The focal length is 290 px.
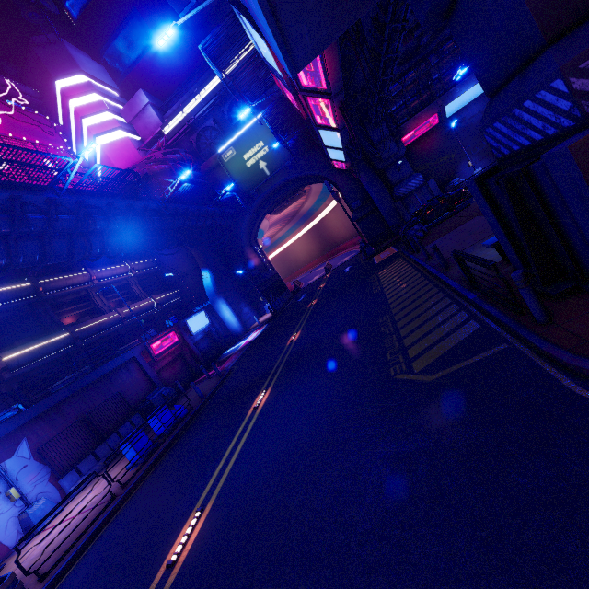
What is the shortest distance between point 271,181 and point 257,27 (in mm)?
25309

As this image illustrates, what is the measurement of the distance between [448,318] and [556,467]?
16.4 feet

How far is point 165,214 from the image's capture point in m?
21.9

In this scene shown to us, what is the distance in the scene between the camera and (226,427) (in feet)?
35.0

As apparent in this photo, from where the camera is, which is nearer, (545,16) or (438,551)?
(438,551)

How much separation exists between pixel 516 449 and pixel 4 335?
28.5m

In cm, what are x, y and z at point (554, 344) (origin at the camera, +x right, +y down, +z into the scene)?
(422, 81, 479)

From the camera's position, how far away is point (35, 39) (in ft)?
113

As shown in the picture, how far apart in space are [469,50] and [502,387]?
6742 mm

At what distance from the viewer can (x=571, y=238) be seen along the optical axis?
17.3 ft

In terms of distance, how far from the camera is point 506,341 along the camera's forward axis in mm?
5836

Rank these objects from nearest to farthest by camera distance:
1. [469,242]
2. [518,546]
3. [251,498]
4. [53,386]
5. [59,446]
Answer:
[518,546] < [251,498] < [469,242] < [59,446] < [53,386]

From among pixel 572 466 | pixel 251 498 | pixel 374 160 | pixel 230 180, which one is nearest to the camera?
pixel 572 466

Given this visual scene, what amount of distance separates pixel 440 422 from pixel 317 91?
13.2 metres

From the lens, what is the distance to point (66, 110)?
113 ft

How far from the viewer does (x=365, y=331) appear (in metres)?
11.0

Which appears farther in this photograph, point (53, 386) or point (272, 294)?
point (272, 294)

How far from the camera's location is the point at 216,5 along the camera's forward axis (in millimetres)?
38344

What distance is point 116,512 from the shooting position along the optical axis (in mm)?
9734

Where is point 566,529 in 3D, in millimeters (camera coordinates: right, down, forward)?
(2657, 2297, 2877)

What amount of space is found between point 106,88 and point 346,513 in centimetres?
5270

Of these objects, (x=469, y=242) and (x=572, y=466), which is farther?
(x=469, y=242)

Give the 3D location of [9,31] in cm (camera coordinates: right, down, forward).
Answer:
(-3920, -3616, 4053)
